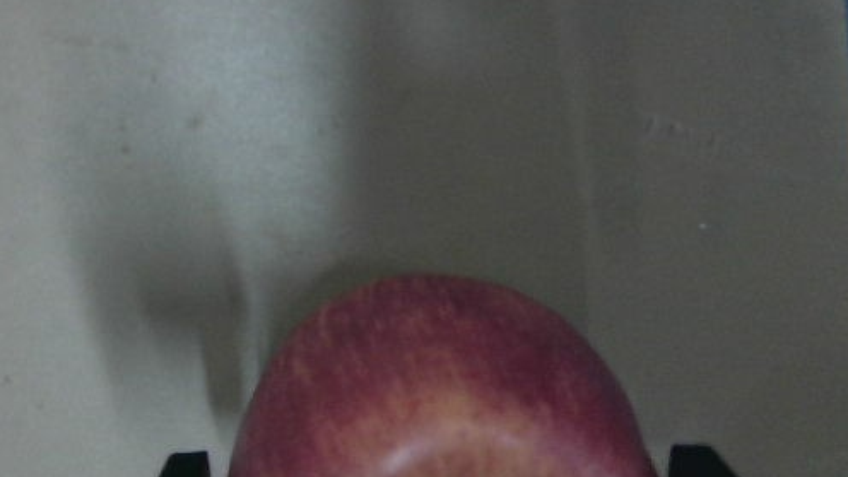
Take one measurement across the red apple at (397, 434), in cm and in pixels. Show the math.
Actual span ~ 6.9 cm
Endpoints: (240, 434), (638, 434)
Span in pixels = 638 - 240 = 398 px
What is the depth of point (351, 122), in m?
0.16
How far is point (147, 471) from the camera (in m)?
0.17
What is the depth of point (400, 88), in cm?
15.5
